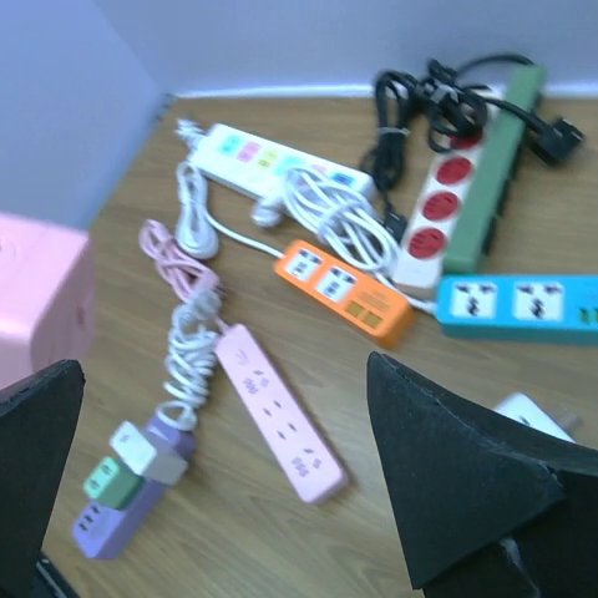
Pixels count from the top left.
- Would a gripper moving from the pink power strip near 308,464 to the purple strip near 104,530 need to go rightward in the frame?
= no
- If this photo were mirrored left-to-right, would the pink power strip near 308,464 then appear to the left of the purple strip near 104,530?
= yes
